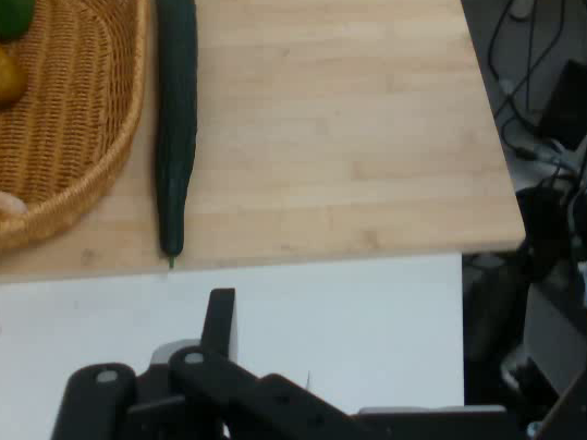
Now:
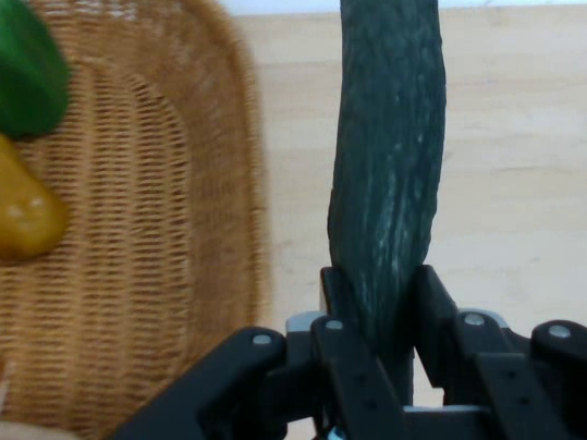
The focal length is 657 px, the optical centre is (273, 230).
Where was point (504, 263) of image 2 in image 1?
[318, 118]
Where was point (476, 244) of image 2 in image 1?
[300, 107]
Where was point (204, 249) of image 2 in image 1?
[114, 104]
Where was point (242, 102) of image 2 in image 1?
[135, 4]
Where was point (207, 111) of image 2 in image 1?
[123, 22]
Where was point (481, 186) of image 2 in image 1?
[309, 74]
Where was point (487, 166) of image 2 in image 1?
[315, 61]
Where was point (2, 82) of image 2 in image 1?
out of view
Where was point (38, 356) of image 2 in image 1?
[2, 162]
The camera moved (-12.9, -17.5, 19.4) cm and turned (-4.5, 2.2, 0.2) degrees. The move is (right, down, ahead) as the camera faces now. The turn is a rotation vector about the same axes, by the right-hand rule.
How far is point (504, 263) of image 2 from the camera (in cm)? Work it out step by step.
Match in image 1: (318, 118)
Lens distortion: small
With the camera's turn undone = (318, 118) rotated by (4.5, -2.2, -0.2) degrees = (293, 64)
Shift in x = 293 - 504 = -211 px
Pixels from centre = 293 - 273 = 20 px
Depth = (focal length × move right - pixels from centre × move ahead) / shift = (657 × (-12.9) - 20 × 19.4) / (-211) = (-8475.3 - 388) / (-211) = -8863.3 / (-211) = 42.0 cm
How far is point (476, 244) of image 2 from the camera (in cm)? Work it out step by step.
Match in image 1: (300, 107)
Lens distortion: small
With the camera's turn undone = (300, 107) rotated by (4.5, -2.2, -0.2) degrees = (274, 53)
Shift in x = 274 - 476 = -202 px
Pixels from centre = 274 - 273 = 1 px
Depth = (focal length × move right - pixels from centre × move ahead) / shift = (657 × (-12.9) - 1 × 19.4) / (-202) = (-8475.3 - 19.4) / (-202) = -8494.7 / (-202) = 42.1 cm
